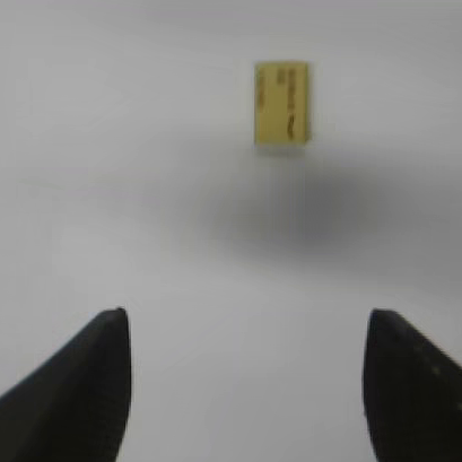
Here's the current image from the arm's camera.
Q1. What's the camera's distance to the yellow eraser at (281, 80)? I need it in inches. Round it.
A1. I'd estimate 9 inches.

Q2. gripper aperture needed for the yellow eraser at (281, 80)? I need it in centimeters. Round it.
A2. Something like 2 centimeters.

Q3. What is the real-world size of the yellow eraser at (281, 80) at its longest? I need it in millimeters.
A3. Estimated 32 millimeters.

